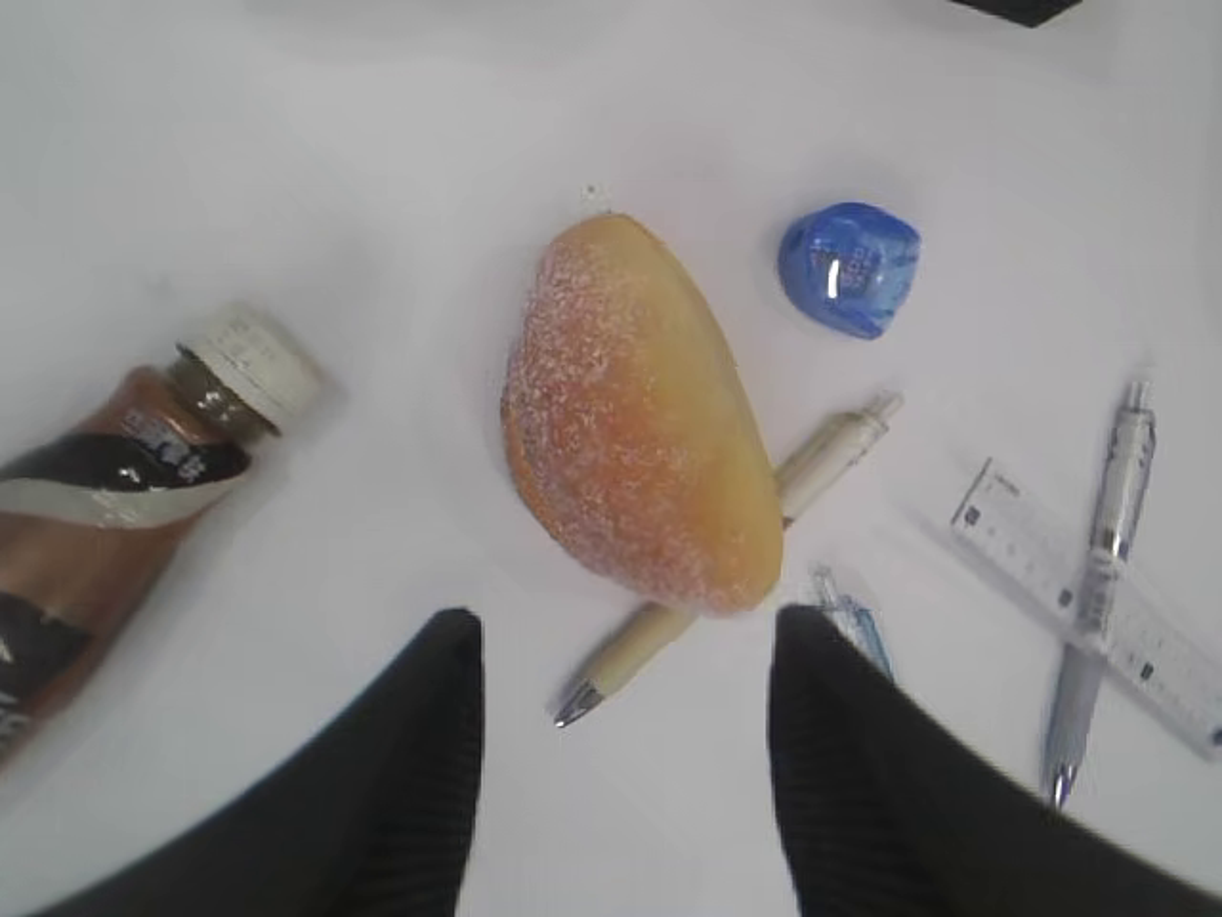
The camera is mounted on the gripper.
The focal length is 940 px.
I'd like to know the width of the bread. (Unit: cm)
6.8 centimeters.
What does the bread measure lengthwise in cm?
10.0 centimeters.
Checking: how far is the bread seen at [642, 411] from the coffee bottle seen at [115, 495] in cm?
11.9 centimeters.
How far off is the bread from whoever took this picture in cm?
22.0 centimeters.
